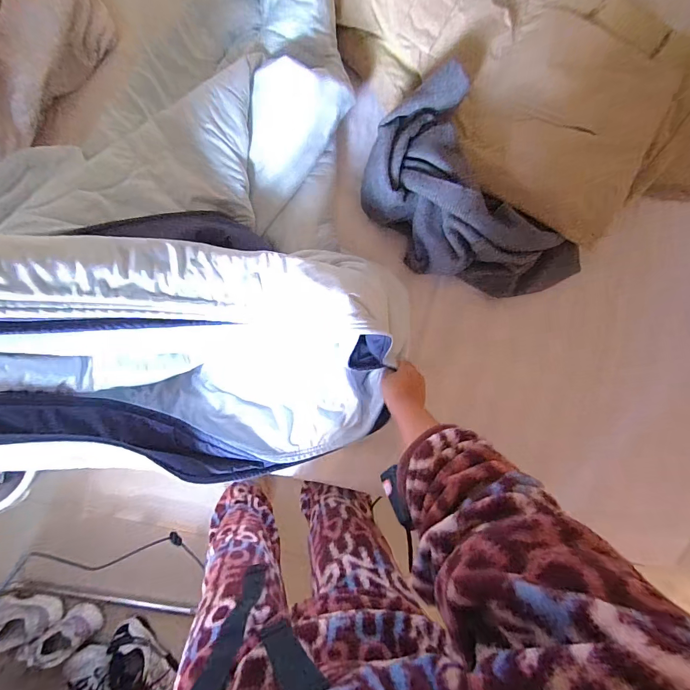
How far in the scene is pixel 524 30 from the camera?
0.700 m

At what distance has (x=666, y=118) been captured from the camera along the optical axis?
0.696m

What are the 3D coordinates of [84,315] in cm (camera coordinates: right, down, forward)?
(-28.6, -3.2, 41.1)

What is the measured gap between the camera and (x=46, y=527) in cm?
152.1

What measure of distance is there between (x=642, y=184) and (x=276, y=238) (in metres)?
0.696

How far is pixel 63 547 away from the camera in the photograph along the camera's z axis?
1563mm

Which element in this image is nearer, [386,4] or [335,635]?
[335,635]

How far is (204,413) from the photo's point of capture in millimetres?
663

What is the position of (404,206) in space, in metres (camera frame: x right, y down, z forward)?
(0.102, -0.236, 0.636)

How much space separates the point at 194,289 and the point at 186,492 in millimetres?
1805

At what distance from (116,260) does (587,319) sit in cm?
84.3

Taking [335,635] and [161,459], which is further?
[161,459]

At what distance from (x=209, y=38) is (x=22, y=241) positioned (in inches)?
20.71

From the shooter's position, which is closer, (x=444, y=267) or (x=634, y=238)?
(x=444, y=267)

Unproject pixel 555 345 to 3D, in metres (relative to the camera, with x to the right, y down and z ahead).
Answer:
(0.435, 0.001, 0.775)

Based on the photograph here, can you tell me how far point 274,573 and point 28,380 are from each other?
20.85 inches

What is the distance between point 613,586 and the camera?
0.731 ft

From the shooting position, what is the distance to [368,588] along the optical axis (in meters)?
0.543

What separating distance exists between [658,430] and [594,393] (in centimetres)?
17.6

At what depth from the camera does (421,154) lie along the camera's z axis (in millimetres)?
612

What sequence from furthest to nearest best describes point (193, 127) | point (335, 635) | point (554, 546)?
point (193, 127)
point (335, 635)
point (554, 546)

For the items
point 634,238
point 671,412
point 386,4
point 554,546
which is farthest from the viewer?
point 671,412

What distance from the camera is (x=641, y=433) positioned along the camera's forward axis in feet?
2.712
